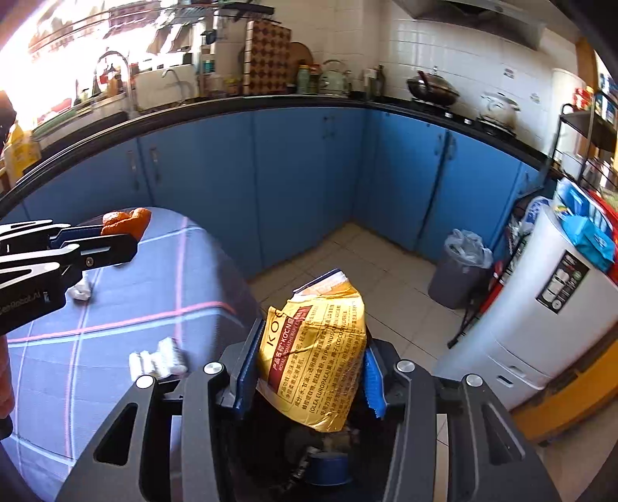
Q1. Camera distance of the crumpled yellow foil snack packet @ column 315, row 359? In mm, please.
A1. About 83 millimeters.

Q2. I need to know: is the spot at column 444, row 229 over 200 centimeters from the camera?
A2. No.

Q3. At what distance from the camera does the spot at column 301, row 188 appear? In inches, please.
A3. About 38.9 inches.

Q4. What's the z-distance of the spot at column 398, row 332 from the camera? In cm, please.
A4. About 90.0 centimeters.

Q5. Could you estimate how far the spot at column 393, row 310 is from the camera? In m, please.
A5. About 0.989 meters.

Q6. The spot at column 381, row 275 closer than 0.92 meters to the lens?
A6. No.

